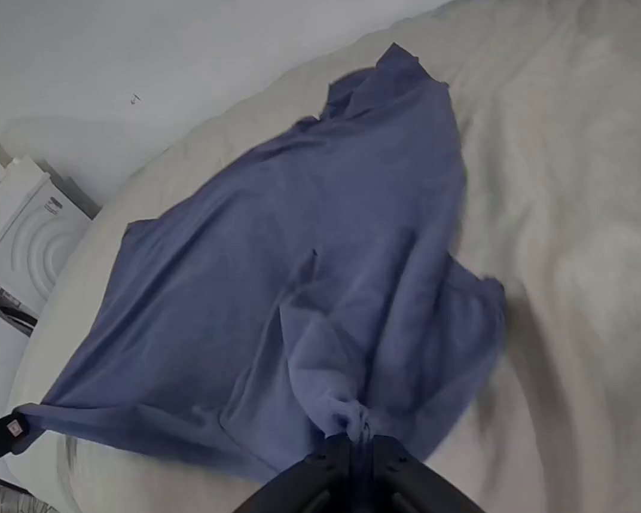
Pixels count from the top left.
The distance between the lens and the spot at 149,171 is one hundred thirteen centimetres.
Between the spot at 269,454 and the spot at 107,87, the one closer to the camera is the spot at 269,454.
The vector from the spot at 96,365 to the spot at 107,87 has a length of one hundred twenty-six centimetres.
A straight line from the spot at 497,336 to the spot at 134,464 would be thirty-four centimetres long.
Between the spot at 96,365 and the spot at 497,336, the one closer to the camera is the spot at 497,336.
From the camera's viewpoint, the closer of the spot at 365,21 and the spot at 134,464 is the spot at 134,464.
